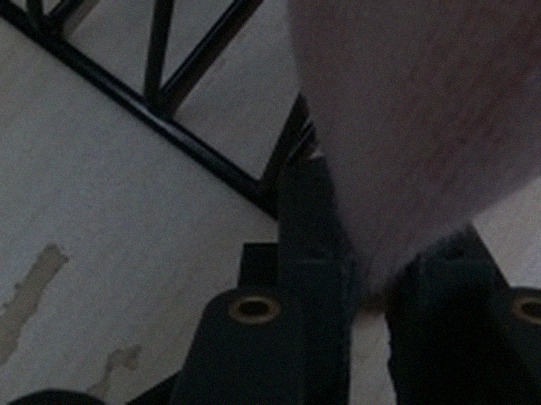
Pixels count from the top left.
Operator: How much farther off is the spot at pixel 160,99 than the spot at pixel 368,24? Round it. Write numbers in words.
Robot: eight centimetres
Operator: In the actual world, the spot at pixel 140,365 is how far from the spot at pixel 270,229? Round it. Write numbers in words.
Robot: four centimetres
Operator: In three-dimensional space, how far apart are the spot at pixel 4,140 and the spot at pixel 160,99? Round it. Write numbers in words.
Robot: four centimetres
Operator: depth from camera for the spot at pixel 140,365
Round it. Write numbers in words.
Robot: fourteen centimetres
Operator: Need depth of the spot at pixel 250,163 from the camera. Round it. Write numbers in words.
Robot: fourteen centimetres
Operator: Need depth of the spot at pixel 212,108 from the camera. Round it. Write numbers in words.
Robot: fifteen centimetres
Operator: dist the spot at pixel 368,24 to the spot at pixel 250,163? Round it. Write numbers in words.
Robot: eight centimetres
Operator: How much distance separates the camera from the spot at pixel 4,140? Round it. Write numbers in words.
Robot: fifteen centimetres
